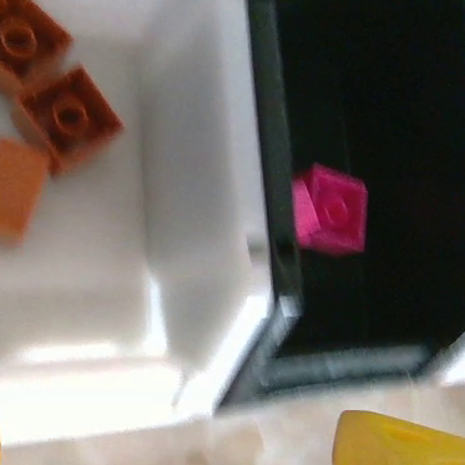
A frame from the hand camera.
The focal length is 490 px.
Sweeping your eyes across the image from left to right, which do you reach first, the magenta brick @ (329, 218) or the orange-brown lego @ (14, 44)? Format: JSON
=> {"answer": "the orange-brown lego"}
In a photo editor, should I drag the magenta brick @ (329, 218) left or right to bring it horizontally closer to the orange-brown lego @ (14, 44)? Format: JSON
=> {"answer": "left"}
